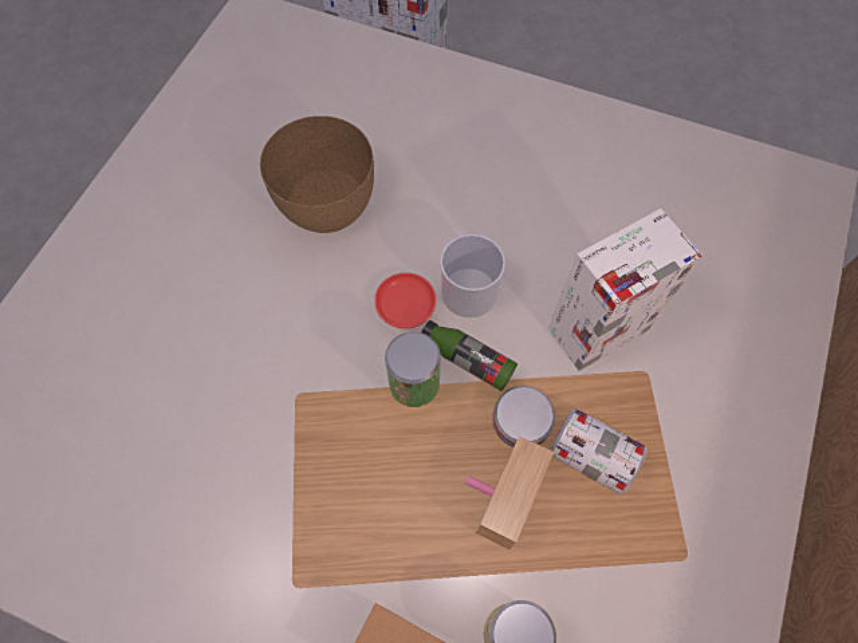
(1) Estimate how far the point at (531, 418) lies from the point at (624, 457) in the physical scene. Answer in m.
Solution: 0.132 m
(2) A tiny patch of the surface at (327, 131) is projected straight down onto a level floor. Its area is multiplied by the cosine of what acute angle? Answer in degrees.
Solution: 86°
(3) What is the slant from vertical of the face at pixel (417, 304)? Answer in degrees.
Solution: 90°
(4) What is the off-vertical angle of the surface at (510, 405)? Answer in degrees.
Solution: 90°
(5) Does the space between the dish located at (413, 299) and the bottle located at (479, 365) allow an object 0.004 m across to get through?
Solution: Yes
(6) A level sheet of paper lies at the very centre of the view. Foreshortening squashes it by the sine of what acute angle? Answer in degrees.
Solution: 65°
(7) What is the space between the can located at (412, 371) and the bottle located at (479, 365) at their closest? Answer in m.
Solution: 0.016 m
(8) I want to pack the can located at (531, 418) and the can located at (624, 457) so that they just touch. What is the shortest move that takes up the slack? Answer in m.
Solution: 0.009 m
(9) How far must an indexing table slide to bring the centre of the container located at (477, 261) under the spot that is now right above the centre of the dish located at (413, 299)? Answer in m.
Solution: 0.101 m
